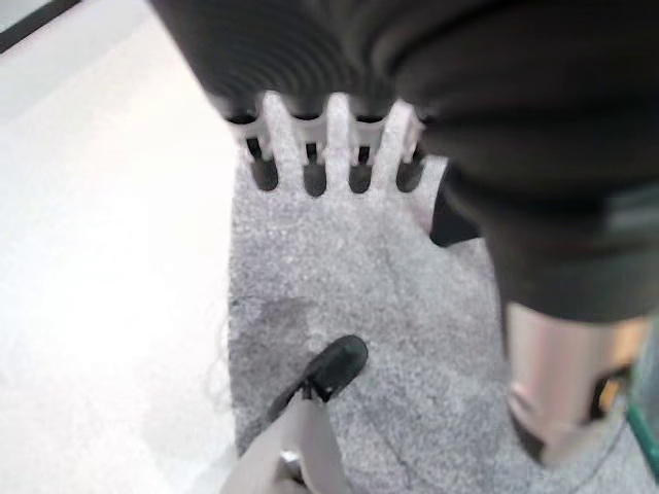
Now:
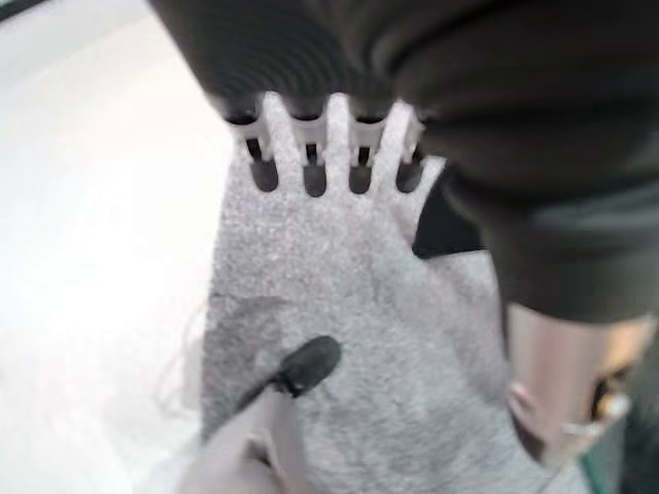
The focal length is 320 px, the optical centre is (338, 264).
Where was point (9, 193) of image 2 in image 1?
[24, 225]
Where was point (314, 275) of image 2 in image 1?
[332, 274]
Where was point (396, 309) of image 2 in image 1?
[420, 300]
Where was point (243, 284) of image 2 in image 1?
[261, 290]
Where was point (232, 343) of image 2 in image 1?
[256, 350]
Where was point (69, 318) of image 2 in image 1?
[95, 342]
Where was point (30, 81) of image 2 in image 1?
[31, 112]
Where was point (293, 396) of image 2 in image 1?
[324, 401]
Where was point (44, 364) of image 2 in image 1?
[76, 390]
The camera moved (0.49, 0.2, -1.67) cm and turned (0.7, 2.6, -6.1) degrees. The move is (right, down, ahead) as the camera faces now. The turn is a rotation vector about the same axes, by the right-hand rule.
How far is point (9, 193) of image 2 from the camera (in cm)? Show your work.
In image 1: (24, 225)
Lens distortion: small
Without the rotation = (24, 225) rotated by (-0.7, -2.6, 6.1) degrees = (1, 192)
Disparity in x = 1 − 9 = -8 px, too small to triangulate
Estimated depth ≈ 59.4 cm
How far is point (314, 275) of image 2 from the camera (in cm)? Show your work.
In image 1: (332, 274)
Lens distortion: small
Without the rotation = (332, 274) rotated by (-0.7, -2.6, 6.1) degrees = (316, 276)
Disparity in x = 316 − 314 = 2 px, too small to triangulate
Estimated depth ≈ 62.8 cm
